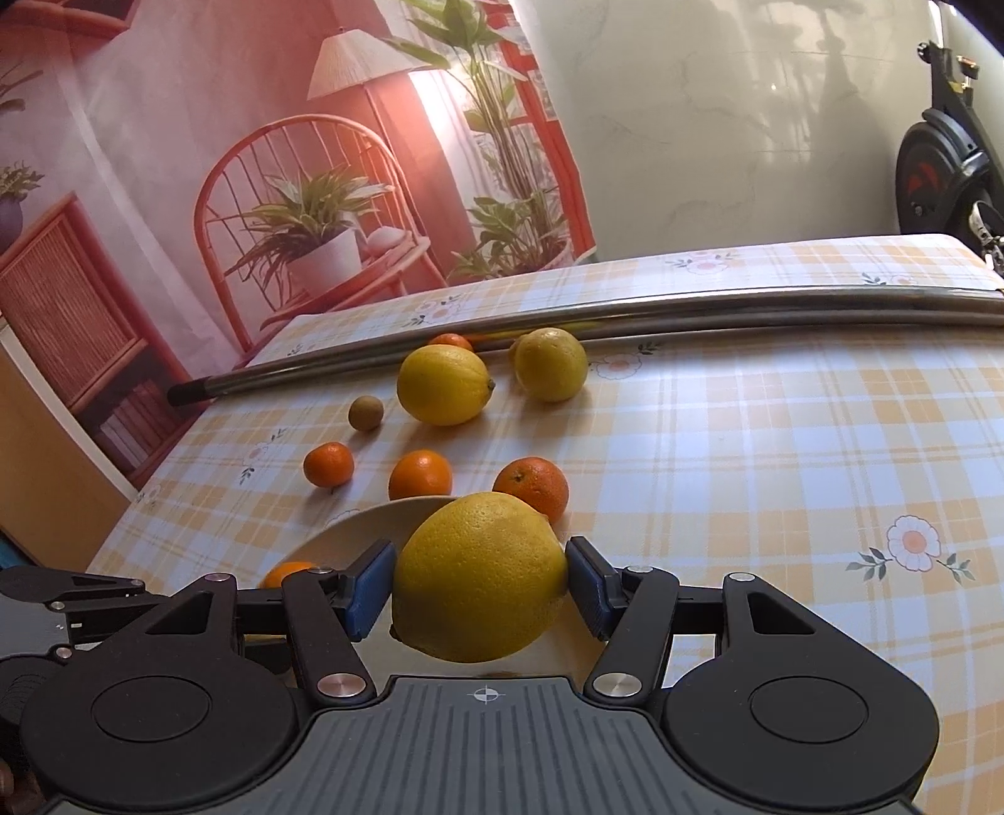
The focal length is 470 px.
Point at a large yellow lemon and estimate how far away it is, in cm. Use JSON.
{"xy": [482, 573], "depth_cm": 11.3}
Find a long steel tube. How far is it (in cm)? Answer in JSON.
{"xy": [785, 306], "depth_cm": 25.5}
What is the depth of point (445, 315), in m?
0.46
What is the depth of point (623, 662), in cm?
6.3
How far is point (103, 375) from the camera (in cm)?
56.6
